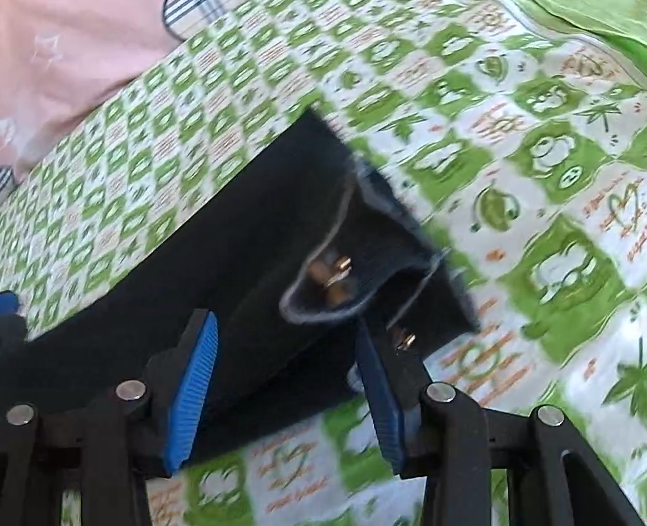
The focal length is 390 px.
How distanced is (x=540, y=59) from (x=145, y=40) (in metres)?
0.538

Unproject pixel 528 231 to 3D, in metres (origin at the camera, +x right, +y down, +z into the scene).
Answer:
(0.083, -0.010, 0.138)

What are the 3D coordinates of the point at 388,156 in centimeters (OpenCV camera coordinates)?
(3.8, -6.0, 21.1)

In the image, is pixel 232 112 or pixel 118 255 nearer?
pixel 118 255

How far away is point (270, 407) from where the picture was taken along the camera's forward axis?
5.82 inches

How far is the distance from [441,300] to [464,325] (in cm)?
1.3

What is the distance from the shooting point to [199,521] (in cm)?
13.8

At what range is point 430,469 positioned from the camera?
7.0cm

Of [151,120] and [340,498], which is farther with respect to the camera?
[151,120]

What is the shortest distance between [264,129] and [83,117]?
0.405 meters

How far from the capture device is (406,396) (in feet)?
0.265

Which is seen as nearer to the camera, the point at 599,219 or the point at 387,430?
the point at 387,430

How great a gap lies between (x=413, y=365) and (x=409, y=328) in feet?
0.149

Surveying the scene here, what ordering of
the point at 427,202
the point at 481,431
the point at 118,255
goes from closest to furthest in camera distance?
the point at 481,431, the point at 427,202, the point at 118,255

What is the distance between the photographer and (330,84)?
11.55 inches

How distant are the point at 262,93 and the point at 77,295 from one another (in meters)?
0.271

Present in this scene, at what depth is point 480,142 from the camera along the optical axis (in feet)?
0.594

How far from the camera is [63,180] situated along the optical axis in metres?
0.460

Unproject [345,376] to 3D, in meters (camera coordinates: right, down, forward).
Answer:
(0.009, 0.043, 0.141)

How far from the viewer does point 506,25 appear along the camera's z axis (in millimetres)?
224

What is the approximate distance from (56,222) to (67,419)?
0.480 m

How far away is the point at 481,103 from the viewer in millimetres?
199

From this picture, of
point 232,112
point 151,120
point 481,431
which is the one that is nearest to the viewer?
point 481,431
